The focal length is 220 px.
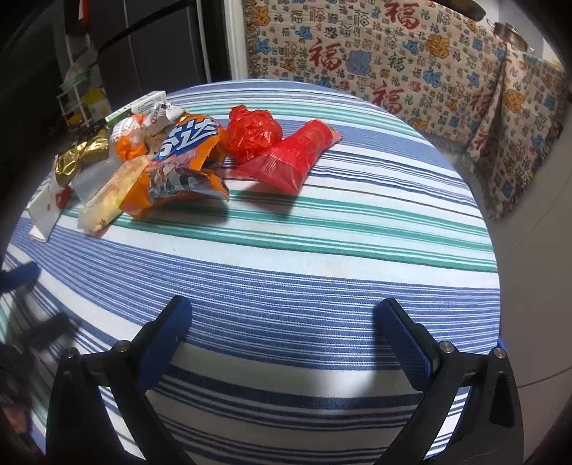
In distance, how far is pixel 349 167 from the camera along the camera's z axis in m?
0.186

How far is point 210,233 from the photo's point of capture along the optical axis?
14.3cm

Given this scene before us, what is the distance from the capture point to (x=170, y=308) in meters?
0.090

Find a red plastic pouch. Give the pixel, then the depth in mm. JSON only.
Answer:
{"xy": [292, 157], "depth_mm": 144}

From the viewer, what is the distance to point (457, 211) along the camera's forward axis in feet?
0.515

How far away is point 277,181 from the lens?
13.8 cm

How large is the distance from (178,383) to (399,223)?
177 millimetres

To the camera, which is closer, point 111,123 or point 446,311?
point 446,311

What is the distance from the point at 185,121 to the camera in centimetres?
14.5

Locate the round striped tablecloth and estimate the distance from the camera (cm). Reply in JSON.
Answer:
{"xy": [304, 272], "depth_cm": 12.7}

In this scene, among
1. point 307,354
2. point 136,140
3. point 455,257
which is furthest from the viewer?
point 136,140

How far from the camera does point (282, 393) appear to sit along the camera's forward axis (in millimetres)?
87

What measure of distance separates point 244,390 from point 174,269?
8.4cm

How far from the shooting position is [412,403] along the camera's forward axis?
0.076 metres

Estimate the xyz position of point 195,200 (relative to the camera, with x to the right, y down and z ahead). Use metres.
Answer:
(-0.070, -0.028, 0.162)

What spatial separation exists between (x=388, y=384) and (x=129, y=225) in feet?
0.693

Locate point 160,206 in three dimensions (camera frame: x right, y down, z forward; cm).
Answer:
(-10.2, -2.4, 16.0)

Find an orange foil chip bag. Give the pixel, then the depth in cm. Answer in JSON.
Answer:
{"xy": [178, 168], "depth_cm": 11.0}

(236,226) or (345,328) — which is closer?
(345,328)

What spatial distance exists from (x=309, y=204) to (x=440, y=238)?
108 mm
